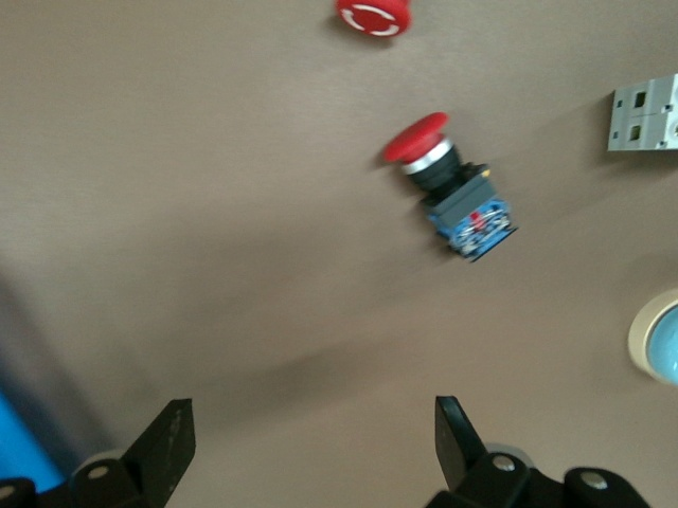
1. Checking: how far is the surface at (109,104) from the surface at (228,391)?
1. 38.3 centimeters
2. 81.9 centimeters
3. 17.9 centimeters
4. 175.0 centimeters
3.
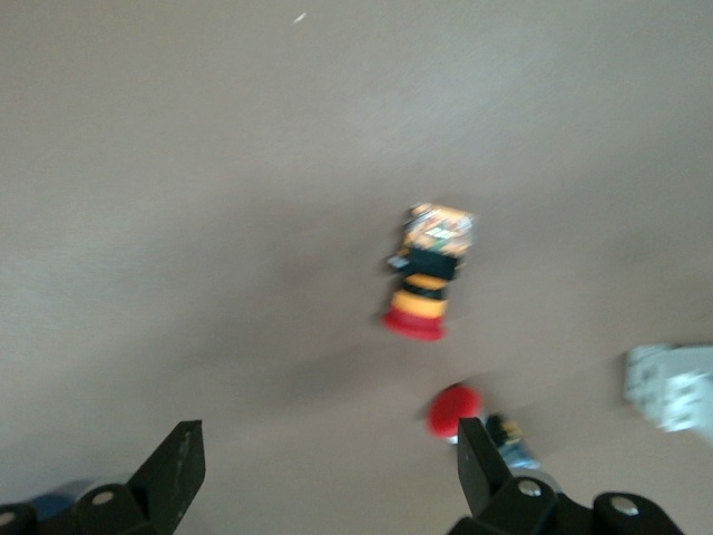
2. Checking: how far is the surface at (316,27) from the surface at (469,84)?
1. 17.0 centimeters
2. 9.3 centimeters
2.
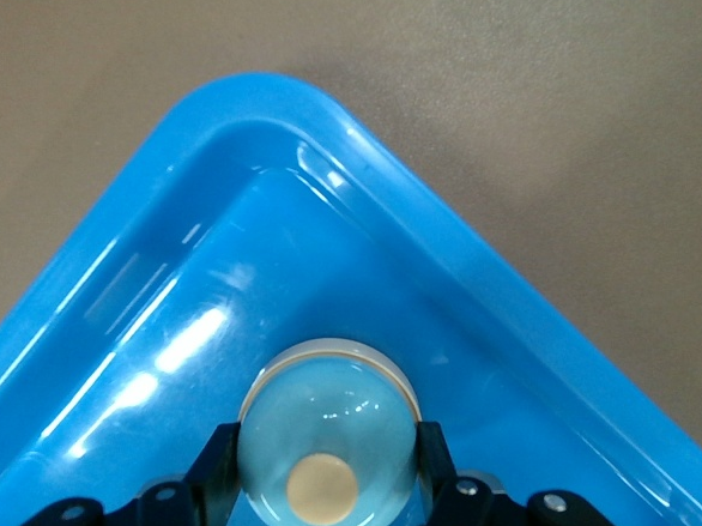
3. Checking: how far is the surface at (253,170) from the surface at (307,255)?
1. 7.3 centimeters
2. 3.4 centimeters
2.
